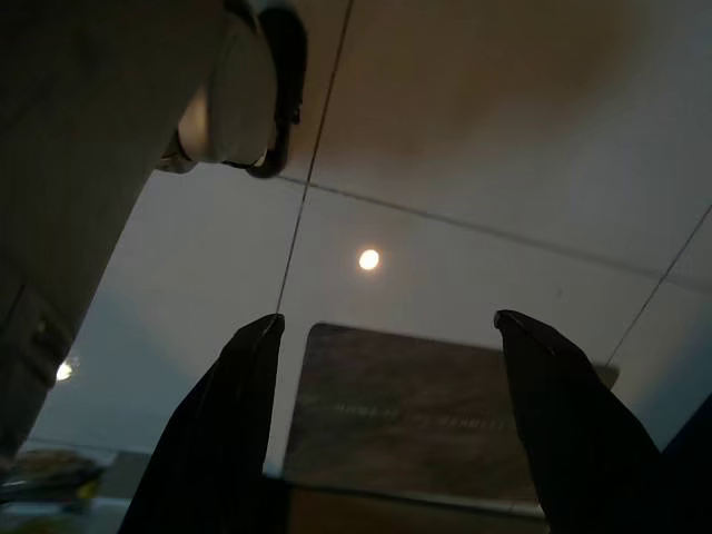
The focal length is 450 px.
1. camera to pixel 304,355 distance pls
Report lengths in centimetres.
71.1 centimetres
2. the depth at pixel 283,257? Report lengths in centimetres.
64.0 centimetres
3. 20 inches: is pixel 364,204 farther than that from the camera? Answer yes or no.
Yes
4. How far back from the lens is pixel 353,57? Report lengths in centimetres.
52.5 centimetres
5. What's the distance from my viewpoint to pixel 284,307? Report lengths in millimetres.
678 millimetres
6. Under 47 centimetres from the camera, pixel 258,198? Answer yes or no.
No
